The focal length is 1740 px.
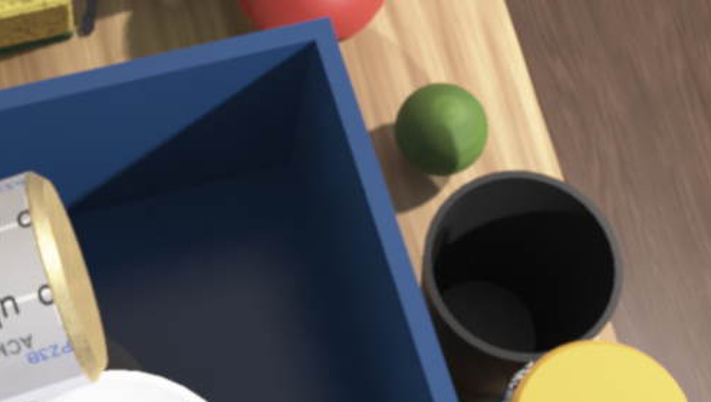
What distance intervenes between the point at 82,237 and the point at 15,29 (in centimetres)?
9.3

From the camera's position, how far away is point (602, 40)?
163.4 cm

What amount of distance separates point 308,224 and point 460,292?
70 millimetres

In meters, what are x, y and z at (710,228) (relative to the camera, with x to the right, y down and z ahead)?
(0.319, 0.025, 1.575)

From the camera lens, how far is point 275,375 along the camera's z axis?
2.324ft

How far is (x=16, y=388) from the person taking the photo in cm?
55.9

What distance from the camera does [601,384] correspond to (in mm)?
594

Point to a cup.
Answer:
(516, 276)

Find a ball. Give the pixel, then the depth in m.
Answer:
[441,129], 0.719 m

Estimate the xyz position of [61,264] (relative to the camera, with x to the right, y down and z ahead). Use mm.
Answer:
(-93, 20, 550)

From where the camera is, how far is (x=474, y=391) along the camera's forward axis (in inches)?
27.68

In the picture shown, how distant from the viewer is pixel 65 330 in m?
0.549

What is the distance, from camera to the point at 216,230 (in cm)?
72.8

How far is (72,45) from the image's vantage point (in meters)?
0.756
